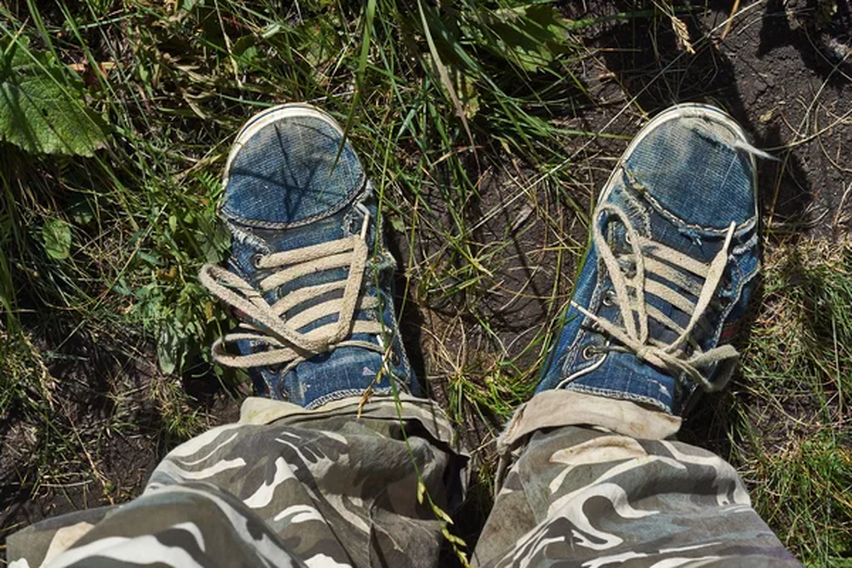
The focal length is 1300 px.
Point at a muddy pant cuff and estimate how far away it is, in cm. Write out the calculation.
Pixel: (351, 409)
Edge pixels: (240, 409), (448, 418)
Apparent size = sqrt((448 - 240)**2 + (418 - 409)**2) = 208 px
Physical size ~ 13.2 cm
Distance = focal length * physical size / apparent size = 1300 * 13.2 / 208 = 82.5 cm
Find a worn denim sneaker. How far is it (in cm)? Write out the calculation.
Pixel: (665, 266)
Edge pixels: (622, 396), (716, 110)
Apparent size = sqrt((716 - 622)**2 + (396 - 110)**2) = 301 px
Physical size ~ 20.2 cm
Distance = focal length * physical size / apparent size = 1300 * 20.2 / 301 = 87.2 cm
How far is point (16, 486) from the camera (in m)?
0.906
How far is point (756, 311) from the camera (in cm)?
89.2
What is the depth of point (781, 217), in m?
0.882
